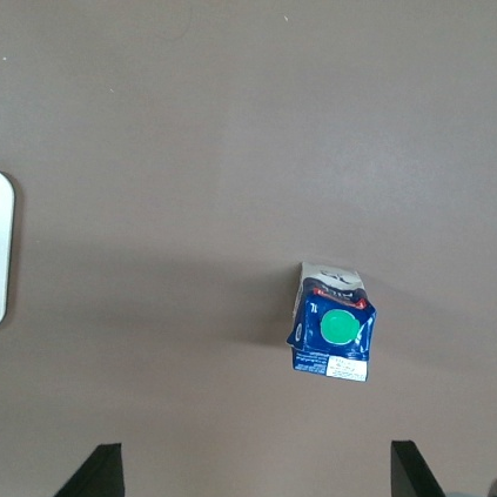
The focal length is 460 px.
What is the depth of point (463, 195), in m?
0.598
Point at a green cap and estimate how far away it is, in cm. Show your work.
Location: (340, 328)
Edges: (321, 327), (360, 327)
Apparent size = 360 - 321 = 39 px
True size ≈ 3.5 cm
Distance = focal length · true size / apparent size = 460 · 3.5 / 39 = 41.3 cm
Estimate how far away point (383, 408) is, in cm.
64.7
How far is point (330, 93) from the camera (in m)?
0.577
